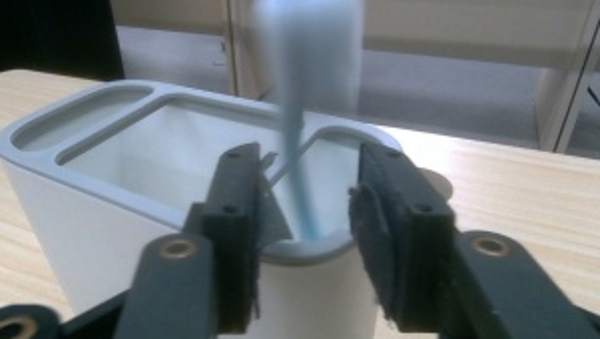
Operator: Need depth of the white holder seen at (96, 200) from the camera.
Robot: In this image, the depth of the white holder seen at (96, 200) is roughly 12.9 cm.
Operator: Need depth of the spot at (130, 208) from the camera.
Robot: In this image, the depth of the spot at (130, 208) is roughly 12.4 cm.
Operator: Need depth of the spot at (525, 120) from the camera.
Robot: In this image, the depth of the spot at (525, 120) is roughly 172.9 cm.
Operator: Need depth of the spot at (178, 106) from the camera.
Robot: In this image, the depth of the spot at (178, 106) is roughly 19.4 cm.
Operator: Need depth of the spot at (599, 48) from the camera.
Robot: In this image, the depth of the spot at (599, 48) is roughly 124.5 cm.
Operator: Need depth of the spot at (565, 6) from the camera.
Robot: In this image, the depth of the spot at (565, 6) is roughly 121.1 cm.
